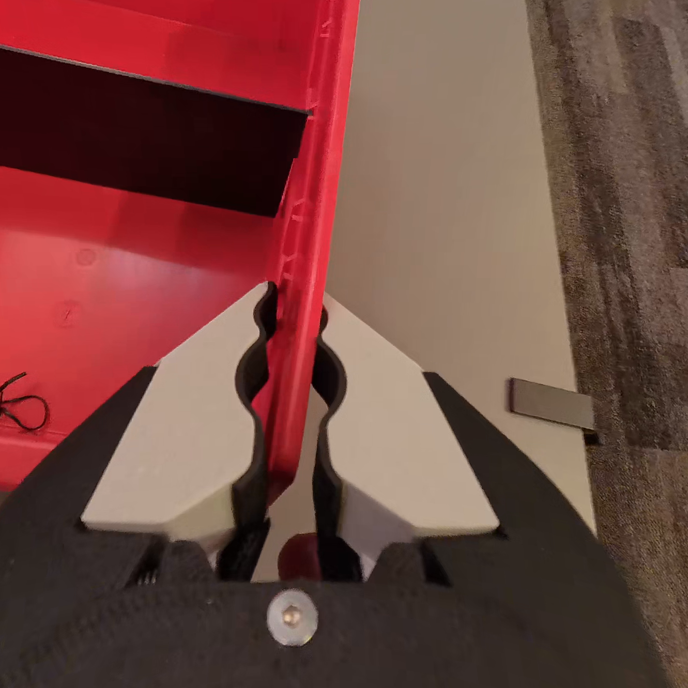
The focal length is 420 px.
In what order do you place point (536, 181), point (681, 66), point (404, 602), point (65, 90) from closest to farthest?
point (404, 602)
point (65, 90)
point (536, 181)
point (681, 66)

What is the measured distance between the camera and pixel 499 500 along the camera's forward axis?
7.2 centimetres

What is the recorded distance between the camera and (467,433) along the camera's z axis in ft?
0.275

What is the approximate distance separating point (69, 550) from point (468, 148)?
29.7 centimetres

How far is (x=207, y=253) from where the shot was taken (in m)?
0.203

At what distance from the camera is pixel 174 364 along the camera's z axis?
0.301 feet

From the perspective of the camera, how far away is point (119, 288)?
0.617 feet

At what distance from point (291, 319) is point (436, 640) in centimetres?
8.4

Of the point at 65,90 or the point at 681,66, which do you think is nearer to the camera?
the point at 65,90

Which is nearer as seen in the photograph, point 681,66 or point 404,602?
point 404,602

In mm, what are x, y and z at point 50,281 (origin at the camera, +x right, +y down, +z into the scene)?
(-139, -30, 180)

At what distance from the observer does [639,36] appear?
5.152 feet

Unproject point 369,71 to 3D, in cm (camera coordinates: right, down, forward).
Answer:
(1.6, -18.4, 28.0)

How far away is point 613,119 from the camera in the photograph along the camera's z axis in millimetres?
1404

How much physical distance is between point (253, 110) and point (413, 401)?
126mm

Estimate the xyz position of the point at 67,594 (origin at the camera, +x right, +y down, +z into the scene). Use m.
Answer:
(-0.036, 0.033, 0.052)

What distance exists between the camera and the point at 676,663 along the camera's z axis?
943 millimetres

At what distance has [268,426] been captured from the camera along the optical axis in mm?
114

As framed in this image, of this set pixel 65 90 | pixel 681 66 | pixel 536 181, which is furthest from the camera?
pixel 681 66

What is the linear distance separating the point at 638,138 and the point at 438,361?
158.4 centimetres

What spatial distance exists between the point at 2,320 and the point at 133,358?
2.41 inches

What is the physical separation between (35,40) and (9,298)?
0.158m
